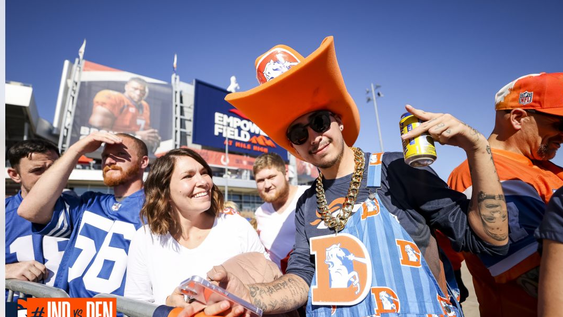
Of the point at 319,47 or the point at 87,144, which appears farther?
the point at 87,144

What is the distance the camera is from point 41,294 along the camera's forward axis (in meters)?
1.95

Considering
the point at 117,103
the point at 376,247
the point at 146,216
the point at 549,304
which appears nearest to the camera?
the point at 549,304

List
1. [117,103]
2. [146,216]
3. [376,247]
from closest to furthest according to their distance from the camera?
1. [376,247]
2. [146,216]
3. [117,103]

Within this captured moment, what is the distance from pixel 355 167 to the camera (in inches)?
66.7

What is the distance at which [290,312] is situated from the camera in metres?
1.73

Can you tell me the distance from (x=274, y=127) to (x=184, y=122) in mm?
34724

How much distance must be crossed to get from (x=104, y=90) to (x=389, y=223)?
3416 centimetres

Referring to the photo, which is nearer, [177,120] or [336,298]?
[336,298]

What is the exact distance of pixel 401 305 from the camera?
1314mm

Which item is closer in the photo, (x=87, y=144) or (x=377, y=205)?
(x=377, y=205)

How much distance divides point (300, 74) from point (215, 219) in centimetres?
134

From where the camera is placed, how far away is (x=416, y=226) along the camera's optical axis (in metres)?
1.44

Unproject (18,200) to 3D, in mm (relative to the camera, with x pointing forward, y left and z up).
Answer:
(2958, 2506, -399)

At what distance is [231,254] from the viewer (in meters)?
2.12

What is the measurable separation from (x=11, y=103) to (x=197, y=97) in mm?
14328

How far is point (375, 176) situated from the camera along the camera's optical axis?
157 cm

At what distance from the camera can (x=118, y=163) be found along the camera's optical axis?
275cm

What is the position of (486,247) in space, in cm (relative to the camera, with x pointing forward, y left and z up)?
(127, -88, -38)

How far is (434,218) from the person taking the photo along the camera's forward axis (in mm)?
1403

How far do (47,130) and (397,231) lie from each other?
40.2 meters

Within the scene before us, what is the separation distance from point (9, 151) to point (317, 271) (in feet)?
10.6

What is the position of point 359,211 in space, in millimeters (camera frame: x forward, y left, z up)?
(1530, -399, -269)
